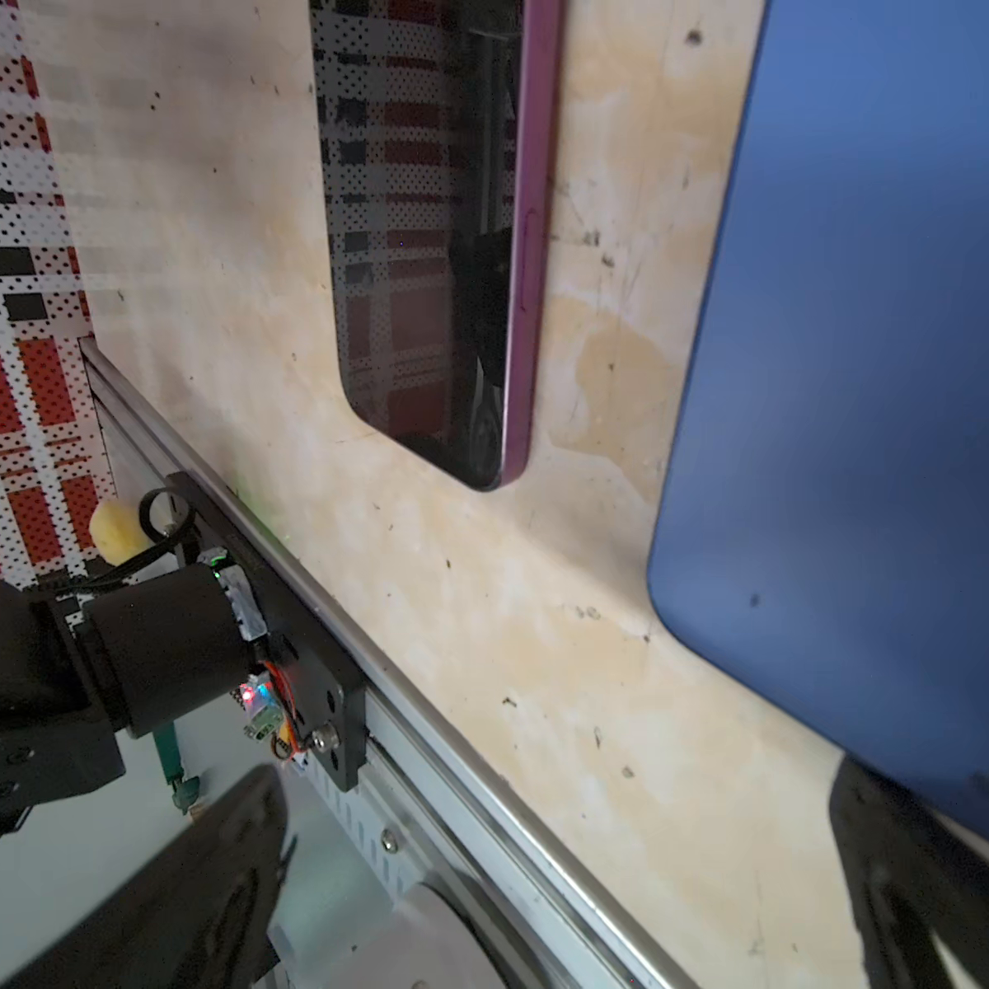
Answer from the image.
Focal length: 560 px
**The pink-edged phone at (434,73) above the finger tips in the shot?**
yes

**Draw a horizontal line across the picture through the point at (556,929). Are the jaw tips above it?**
yes

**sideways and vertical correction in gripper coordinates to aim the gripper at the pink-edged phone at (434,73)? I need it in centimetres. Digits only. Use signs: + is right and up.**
-2.1, 10.5

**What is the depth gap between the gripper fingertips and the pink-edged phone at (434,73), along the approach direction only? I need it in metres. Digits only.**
0.066

